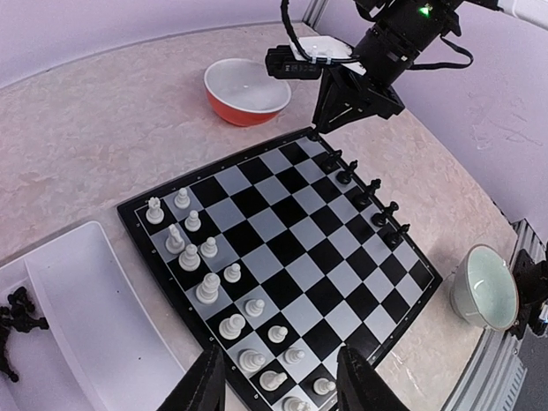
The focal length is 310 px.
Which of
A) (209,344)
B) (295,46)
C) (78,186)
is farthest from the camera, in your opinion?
(78,186)

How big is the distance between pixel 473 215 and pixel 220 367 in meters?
0.55

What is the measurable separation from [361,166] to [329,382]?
309 millimetres

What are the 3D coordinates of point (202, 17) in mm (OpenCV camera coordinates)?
(-145, -380, 540)

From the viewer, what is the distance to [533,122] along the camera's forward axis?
46.6 centimetres

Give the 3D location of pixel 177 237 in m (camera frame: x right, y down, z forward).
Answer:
(-0.083, 0.028, 0.260)

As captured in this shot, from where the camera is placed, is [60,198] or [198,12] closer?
[60,198]

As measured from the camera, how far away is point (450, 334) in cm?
33.7

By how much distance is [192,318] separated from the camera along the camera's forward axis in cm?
25.2

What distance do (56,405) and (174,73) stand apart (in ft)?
1.49

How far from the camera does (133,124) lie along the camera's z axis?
363 mm

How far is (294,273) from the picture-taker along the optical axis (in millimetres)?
304

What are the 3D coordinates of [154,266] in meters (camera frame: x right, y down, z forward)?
(-0.108, 0.056, 0.266)

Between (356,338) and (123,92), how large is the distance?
0.43m

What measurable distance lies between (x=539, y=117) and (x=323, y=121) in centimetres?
49.4

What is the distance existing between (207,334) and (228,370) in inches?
1.41

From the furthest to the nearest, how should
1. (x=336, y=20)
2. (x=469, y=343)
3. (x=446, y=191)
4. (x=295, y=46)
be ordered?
(x=336, y=20), (x=446, y=191), (x=469, y=343), (x=295, y=46)

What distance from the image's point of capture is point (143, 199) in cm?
29.7

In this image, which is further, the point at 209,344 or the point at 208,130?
the point at 208,130

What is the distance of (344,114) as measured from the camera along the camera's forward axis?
0.34 m

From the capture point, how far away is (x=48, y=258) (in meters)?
0.23

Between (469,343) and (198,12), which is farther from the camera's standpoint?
(198,12)

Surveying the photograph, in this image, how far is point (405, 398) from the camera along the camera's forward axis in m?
0.28
